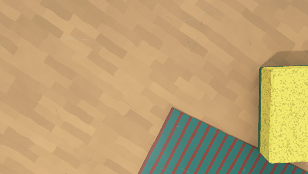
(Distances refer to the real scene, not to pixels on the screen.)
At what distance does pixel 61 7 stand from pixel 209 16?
161 millimetres

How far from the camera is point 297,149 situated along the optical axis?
0.890 ft

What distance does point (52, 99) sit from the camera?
301mm

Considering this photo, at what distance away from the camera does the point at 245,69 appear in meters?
0.29

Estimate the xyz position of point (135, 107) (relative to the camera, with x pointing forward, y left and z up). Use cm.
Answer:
(30.2, 2.1, -2.3)

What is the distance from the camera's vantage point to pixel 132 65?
295 mm

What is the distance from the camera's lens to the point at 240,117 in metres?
0.30

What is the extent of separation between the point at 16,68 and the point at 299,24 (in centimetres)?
31.9

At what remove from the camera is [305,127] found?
0.27m

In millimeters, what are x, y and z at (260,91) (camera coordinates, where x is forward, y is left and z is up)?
(291, -120, -5)

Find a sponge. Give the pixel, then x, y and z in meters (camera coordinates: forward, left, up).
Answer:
(295,112), at (0.265, -0.147, -0.027)

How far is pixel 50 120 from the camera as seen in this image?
0.30 metres

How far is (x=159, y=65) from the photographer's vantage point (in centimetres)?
29.4

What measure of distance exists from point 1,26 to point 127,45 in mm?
136
